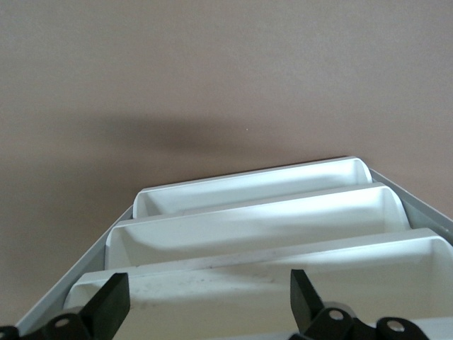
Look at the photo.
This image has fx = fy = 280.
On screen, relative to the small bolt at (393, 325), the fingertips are higher.
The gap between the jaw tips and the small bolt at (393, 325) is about 9.8 cm.
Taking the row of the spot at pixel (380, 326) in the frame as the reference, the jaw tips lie above it.
